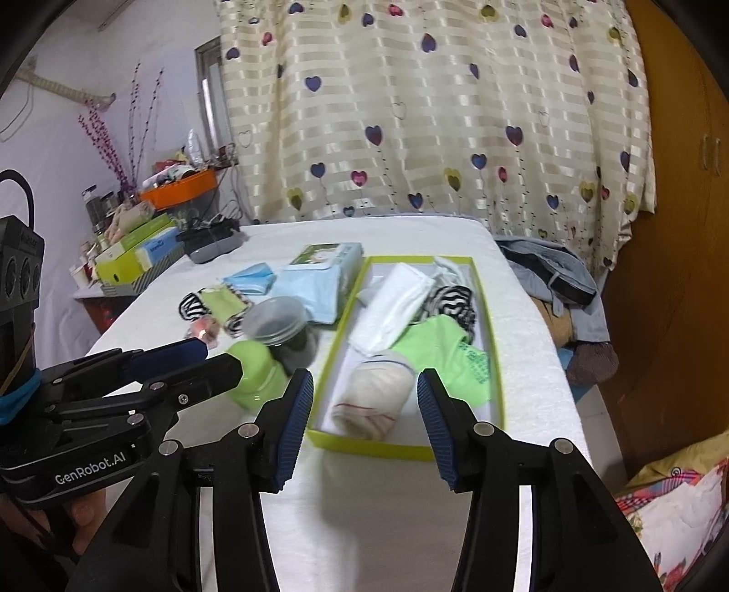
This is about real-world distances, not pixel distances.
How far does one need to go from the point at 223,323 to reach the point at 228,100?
0.68m

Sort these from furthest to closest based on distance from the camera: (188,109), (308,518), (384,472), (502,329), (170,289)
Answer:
(188,109) > (170,289) > (502,329) > (384,472) > (308,518)

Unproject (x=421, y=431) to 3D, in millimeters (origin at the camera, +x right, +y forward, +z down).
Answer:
(49, 212, 104)

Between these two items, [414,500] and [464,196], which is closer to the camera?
[414,500]

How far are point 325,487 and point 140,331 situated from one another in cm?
43.0

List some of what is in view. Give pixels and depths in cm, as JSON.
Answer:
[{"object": "green sock", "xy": [437, 345], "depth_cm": 25.9}, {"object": "folded white cloth", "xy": [391, 301], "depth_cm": 28.5}]

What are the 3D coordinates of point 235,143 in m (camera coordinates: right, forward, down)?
(-0.356, 0.633, -0.454)

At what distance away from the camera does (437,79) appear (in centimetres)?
55.5

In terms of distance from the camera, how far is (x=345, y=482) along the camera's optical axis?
0.18m

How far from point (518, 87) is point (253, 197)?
85.7 centimetres

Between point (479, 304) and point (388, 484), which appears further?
point (479, 304)

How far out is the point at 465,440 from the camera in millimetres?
73

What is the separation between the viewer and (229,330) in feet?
1.10

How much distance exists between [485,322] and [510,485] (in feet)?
0.80

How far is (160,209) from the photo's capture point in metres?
0.75

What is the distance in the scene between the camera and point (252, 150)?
66.1 cm

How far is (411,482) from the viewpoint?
0.586ft

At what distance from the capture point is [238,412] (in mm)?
248
